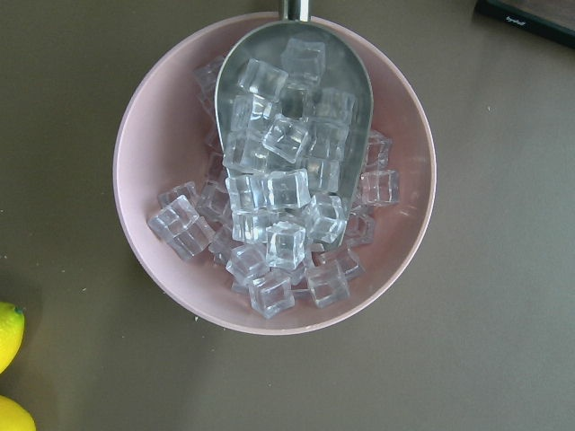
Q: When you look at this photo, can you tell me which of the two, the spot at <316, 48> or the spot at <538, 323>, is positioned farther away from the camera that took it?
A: spot at <538, 323>
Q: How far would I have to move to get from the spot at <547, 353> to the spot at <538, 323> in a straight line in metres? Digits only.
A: 0.027
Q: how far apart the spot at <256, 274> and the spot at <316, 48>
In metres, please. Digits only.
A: 0.149
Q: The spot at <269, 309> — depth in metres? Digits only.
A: 0.274
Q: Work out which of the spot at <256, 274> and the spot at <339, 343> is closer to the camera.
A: spot at <256, 274>
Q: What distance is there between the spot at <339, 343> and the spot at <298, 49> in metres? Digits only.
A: 0.236
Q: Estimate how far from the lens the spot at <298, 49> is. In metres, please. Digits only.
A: 0.258
